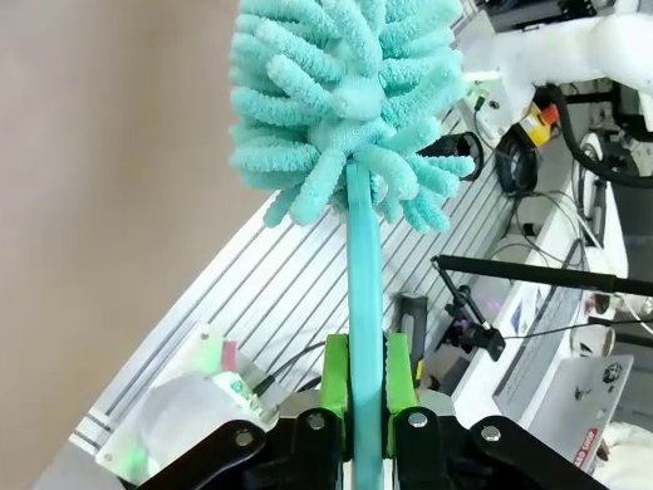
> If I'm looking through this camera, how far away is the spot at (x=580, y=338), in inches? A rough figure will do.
That's 40 inches.
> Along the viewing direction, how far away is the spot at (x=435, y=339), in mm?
Approximately 818 millimeters.
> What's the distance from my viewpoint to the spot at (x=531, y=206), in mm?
Roughly 956 millimeters.
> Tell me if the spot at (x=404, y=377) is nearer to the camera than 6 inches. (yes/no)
yes
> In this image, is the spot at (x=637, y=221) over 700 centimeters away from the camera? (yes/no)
no
